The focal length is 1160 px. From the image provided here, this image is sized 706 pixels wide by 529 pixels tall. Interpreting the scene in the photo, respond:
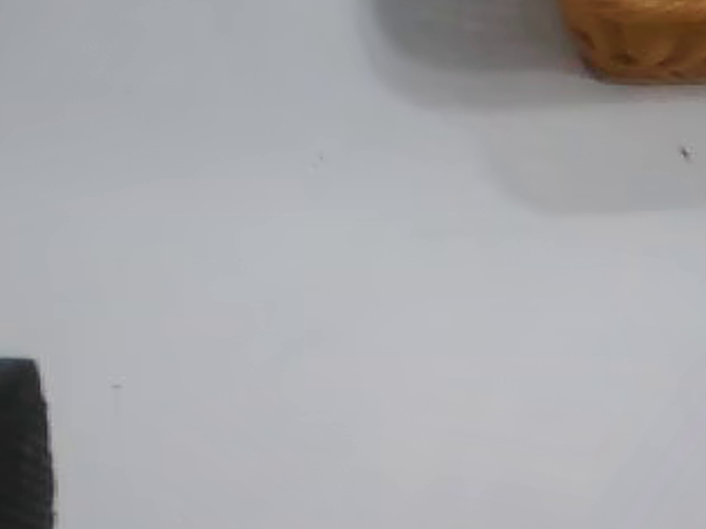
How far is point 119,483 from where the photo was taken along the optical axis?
34.7 cm

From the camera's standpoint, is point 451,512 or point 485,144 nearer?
point 451,512

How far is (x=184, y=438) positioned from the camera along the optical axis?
35.3cm

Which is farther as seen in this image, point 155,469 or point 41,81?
point 41,81

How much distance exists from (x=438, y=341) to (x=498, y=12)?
14.8 centimetres

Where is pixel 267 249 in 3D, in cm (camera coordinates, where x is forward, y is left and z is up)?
(38.7, 2.8, 0.5)

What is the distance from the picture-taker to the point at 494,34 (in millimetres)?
439

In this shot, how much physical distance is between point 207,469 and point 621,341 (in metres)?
0.13

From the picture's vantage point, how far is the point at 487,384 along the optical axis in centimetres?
36.1

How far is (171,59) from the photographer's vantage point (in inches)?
16.98

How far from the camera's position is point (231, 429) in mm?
355

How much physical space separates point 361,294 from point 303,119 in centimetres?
7.6

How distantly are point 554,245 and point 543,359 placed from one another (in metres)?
0.04

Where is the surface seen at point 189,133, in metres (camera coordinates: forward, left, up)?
(0.413, 0.057, 0.046)

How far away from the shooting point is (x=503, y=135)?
41.2 cm

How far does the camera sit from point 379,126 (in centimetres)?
41.6

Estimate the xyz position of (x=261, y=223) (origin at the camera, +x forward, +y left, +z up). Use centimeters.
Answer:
(39.3, 3.1, 1.4)

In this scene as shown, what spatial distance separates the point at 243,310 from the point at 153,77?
0.10 metres

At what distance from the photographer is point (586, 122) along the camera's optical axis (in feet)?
1.36

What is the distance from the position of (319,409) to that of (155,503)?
5.3 cm
